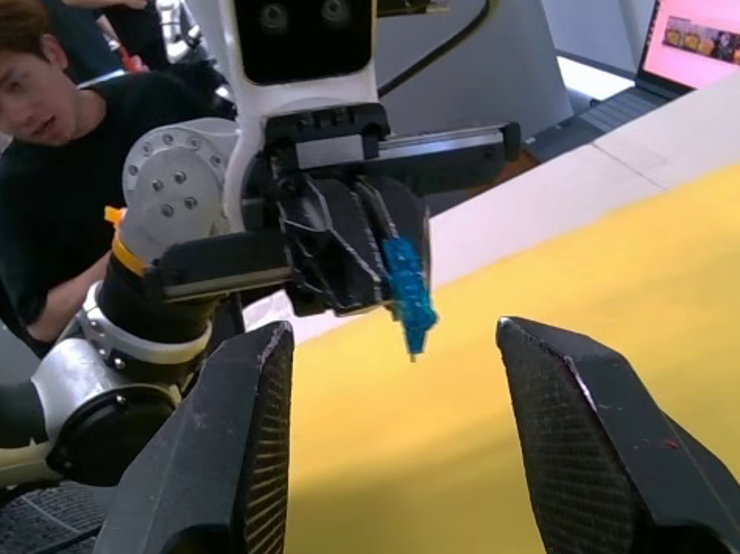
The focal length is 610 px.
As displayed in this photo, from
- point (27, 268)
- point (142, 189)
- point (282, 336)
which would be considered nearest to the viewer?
point (282, 336)

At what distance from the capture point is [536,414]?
88 millimetres

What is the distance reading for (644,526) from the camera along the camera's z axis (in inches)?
2.33

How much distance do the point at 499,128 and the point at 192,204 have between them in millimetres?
138

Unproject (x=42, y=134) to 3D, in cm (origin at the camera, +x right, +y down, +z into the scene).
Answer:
(-49.0, -21.4, 89.0)

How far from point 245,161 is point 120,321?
144 millimetres

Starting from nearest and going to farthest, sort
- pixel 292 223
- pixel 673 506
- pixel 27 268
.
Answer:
pixel 673 506
pixel 292 223
pixel 27 268

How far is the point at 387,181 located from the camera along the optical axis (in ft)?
0.563

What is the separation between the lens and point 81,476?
1.022 ft

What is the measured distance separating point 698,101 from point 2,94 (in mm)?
897

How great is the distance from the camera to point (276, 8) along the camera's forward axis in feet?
0.563

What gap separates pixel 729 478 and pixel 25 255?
1012 mm

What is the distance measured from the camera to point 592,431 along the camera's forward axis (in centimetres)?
6.8

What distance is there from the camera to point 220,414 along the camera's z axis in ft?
0.225

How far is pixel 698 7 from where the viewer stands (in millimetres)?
1061

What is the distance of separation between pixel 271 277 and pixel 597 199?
44.0cm

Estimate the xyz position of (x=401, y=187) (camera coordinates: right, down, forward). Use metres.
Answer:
(0.008, -0.024, 0.167)

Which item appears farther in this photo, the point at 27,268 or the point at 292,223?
the point at 27,268

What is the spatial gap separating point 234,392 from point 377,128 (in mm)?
128

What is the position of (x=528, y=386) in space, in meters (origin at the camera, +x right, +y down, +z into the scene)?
(0.023, 0.016, 0.091)

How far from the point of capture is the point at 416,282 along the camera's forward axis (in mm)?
112

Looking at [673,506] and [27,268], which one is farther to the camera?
[27,268]

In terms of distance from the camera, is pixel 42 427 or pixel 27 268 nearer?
pixel 42 427
